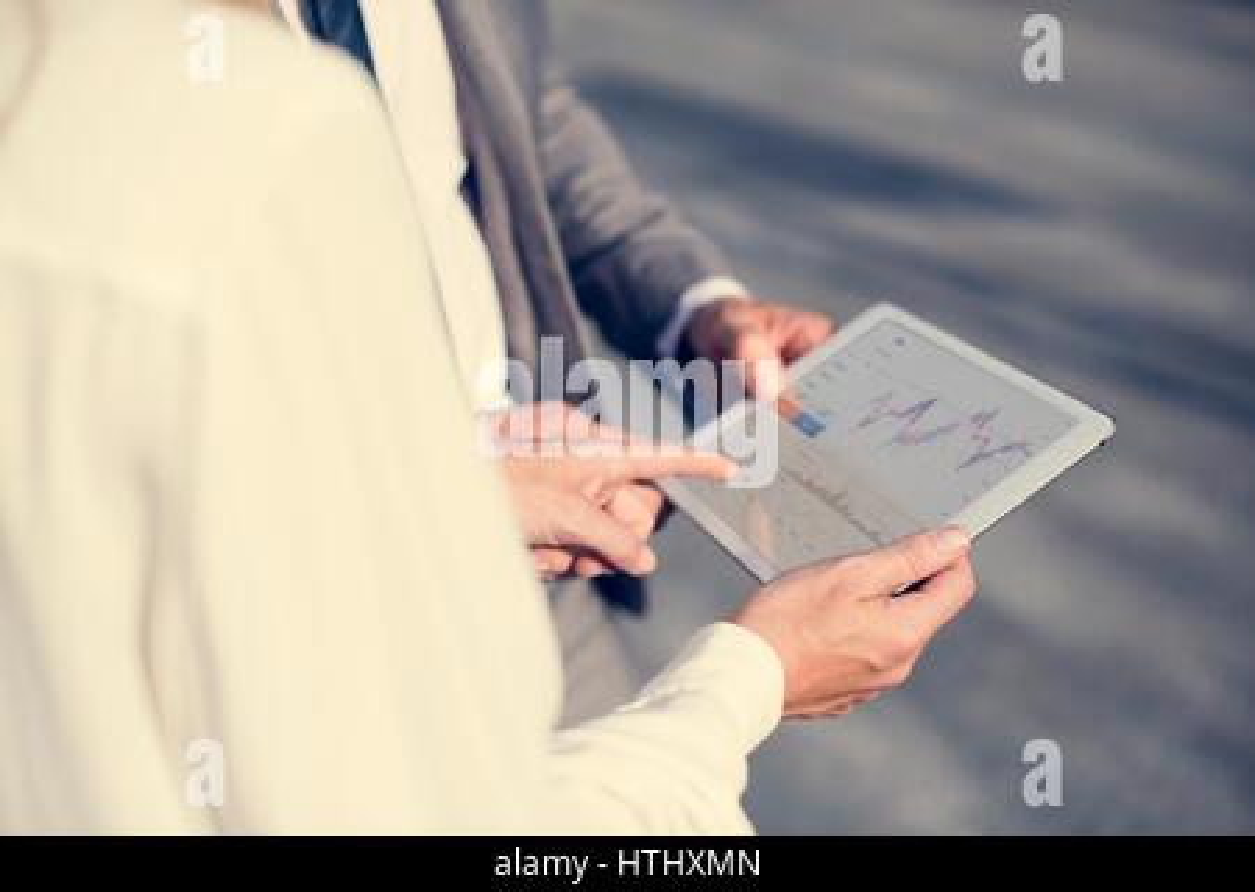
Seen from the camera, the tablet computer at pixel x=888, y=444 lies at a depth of 119.2 cm.
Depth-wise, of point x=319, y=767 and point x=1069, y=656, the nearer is point x=319, y=767.
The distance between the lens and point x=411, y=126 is 120.7 cm.
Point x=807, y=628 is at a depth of 109.1 cm.
